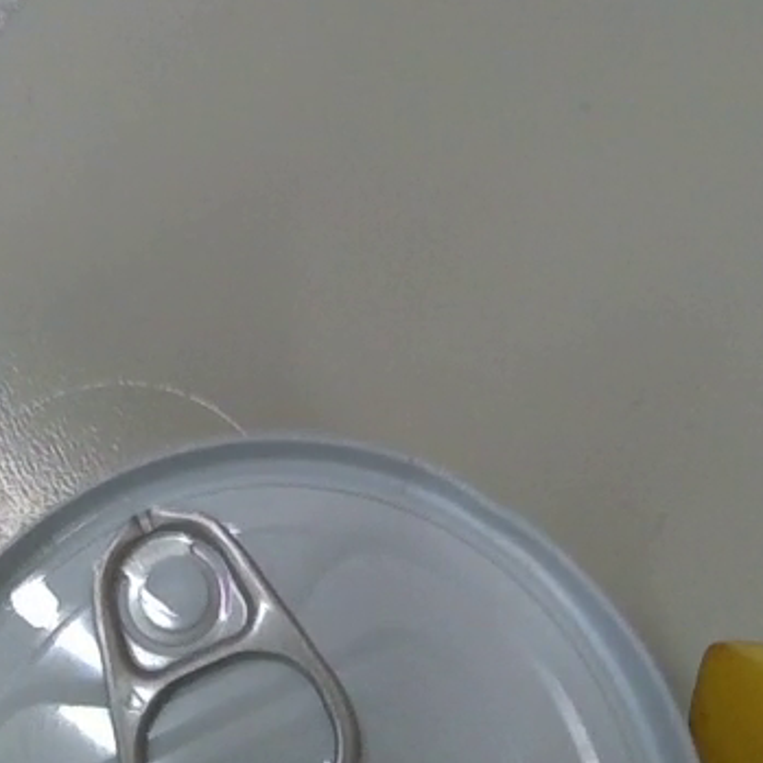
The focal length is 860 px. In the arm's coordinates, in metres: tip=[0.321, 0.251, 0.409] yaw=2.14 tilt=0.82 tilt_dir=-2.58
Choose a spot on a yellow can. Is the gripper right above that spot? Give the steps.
Yellow can: pixel (276, 672)
Where the gripper would land: (267, 695)
Gap right in the picture ≈ 0.001 m
Gap up in the picture ≈ 0.003 m
Picture right, in the arm's axes = (cos(yaw), sin(yaw)) = (cos(2.14), sin(2.14)) = (-0.539, 0.842)
Picture up, in the arm's axes = (-sin(yaw), cos(yaw)) = (-0.842, -0.539)
Move = gap right × picture right + gap up × picture up = 0.001 × (-0.539, 0.842) + 0.003 × (-0.842, -0.539) = (-0.003, -0.001) m
New position = tip + move = (0.321, 0.251) + (-0.003, -0.001) = (0.318, 0.250) m
Distance to move = √((-0.003)² + (-0.001)²) = 0.003 m
Lined up (within 0.02 m)? 0.003 < 0.02, so yes
